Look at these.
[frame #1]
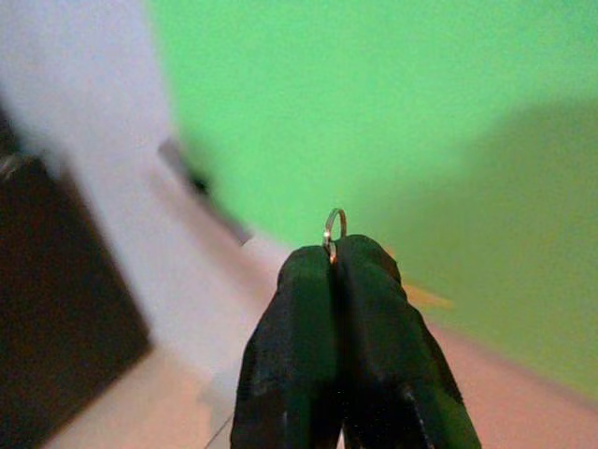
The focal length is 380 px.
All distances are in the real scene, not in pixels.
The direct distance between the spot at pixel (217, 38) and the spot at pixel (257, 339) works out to 0.255 m.
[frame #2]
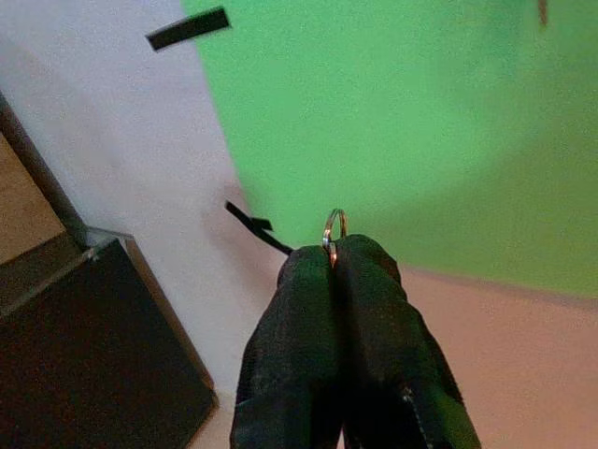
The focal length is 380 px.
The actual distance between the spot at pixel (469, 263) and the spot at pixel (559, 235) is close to 0.075 m.
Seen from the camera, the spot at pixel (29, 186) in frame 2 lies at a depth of 0.656 m.
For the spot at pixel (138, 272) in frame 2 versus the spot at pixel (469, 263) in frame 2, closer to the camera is the spot at pixel (469, 263) in frame 2.
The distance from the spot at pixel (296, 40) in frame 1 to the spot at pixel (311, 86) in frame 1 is 0.028 m.
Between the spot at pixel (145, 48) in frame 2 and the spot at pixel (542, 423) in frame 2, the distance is 0.588 m.
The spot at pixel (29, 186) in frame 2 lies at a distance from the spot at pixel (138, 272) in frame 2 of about 0.237 m.
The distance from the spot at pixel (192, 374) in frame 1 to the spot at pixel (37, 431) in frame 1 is 0.326 m.
